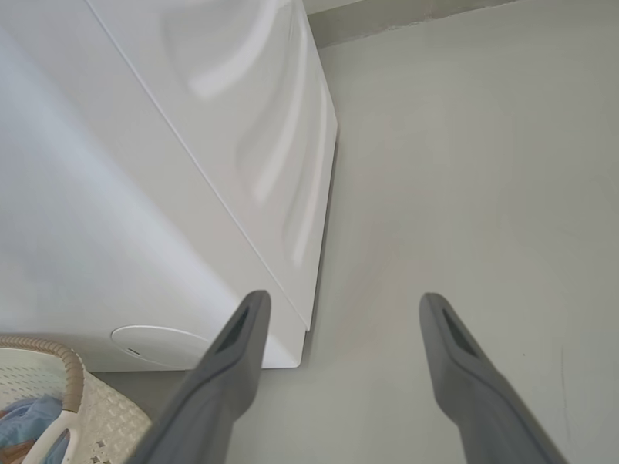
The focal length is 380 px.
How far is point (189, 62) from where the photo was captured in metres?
0.210

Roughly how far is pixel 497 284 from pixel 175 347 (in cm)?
27.4

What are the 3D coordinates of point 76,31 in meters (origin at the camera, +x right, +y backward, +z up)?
(-0.087, -0.145, 0.075)

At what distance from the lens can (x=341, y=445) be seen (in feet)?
0.951

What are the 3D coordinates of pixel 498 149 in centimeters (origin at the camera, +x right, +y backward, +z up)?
(21.1, -41.1, 9.3)

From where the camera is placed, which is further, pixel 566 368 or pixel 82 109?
pixel 566 368

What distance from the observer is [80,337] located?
1.023ft

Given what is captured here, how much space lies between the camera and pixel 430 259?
0.359m

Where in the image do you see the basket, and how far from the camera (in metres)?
(70, 372), 0.294 metres

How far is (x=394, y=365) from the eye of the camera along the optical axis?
1.023 ft

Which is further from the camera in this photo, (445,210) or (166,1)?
(445,210)

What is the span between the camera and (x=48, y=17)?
0.441 ft

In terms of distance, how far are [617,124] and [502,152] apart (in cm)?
11.8

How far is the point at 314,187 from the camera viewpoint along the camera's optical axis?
397 millimetres

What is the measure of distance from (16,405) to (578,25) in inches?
31.40

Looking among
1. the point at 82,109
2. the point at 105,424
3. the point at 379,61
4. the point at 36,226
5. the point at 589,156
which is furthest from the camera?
the point at 379,61

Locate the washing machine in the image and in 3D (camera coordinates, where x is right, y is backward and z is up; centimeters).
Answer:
(70,157), at (-9.3, -15.2, 2.9)

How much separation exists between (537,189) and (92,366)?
0.471 meters

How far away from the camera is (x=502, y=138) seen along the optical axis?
0.419 m
